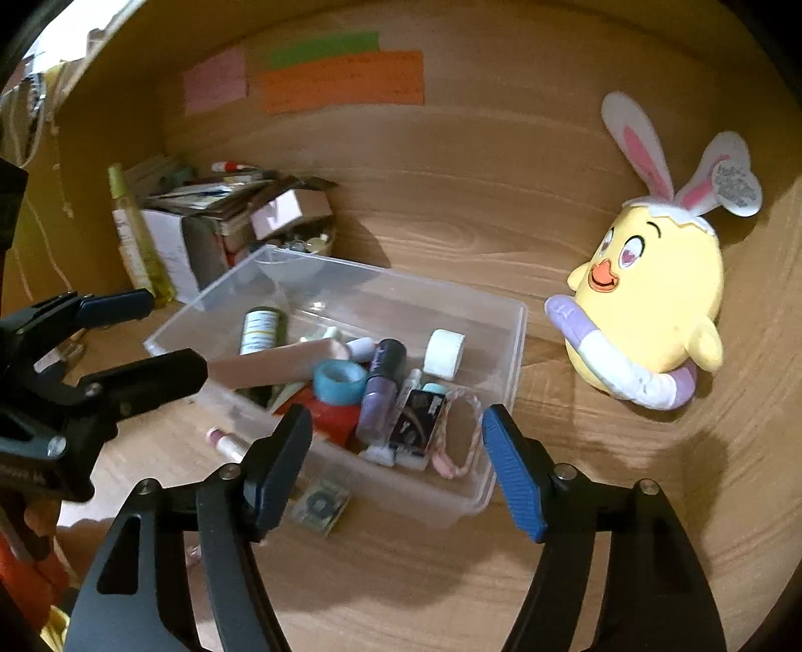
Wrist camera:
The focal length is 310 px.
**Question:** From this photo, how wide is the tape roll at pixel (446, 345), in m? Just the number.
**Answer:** 0.029

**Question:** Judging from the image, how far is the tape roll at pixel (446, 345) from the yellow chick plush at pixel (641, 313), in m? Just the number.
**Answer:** 0.155

